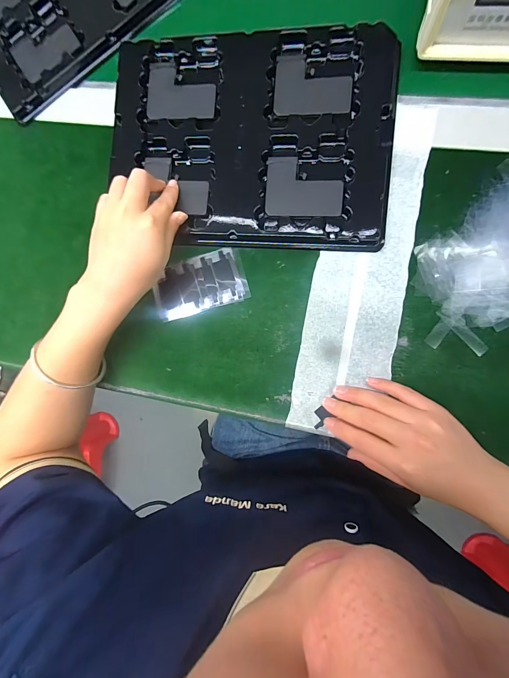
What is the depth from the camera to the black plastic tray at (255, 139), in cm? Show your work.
Edges: (112, 137), (394, 137)
Real span parallel to the image plane ≈ 29.2 cm
Span in the image = 394 - 112 = 282 px
Focal length ≈ 300 px
Distance from the camera = focal length * real span / span in the image = 300 * 29.2 / 282 = 31.1 cm
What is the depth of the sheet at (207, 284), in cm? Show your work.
Edges: (154, 297), (243, 271)
Real span parallel to the image plane ≈ 10.1 cm
Span in the image = sqrt((243 - 154)^2 + (297 - 271)^2) = 93 px
Distance from the camera = focal length * real span / span in the image = 300 * 10.1 / 93 = 32.6 cm
